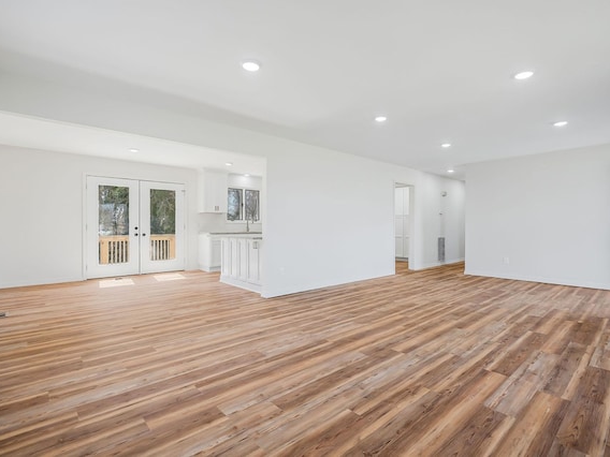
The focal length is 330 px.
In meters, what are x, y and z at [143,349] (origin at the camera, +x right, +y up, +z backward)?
(-1.52, -1.14, -3.15)

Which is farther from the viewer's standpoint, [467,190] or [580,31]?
[467,190]

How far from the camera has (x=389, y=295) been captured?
17.3 ft

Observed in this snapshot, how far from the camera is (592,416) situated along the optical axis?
1.92 metres

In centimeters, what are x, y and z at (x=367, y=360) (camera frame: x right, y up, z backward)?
(54, -114, -277)

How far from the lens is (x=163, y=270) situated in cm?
807

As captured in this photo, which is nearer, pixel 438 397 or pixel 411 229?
pixel 438 397

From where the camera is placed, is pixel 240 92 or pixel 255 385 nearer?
pixel 255 385

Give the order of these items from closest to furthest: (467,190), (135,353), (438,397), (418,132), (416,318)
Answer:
(438,397)
(135,353)
(416,318)
(418,132)
(467,190)

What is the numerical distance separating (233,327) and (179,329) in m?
0.58

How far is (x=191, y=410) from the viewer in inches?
82.7

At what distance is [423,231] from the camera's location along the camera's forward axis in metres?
8.38

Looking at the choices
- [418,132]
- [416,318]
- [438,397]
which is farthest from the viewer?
[418,132]

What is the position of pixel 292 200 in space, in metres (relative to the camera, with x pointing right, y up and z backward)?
(-0.20, 0.48, -5.52)

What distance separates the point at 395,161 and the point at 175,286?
523cm

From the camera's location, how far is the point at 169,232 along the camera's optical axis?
818cm

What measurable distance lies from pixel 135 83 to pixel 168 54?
31.2 inches

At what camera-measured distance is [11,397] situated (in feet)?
7.57

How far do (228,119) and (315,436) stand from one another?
387 centimetres

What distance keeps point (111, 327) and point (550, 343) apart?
15.3 ft

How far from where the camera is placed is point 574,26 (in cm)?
221

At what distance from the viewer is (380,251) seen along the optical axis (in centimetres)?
716

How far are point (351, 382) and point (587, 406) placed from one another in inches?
60.5
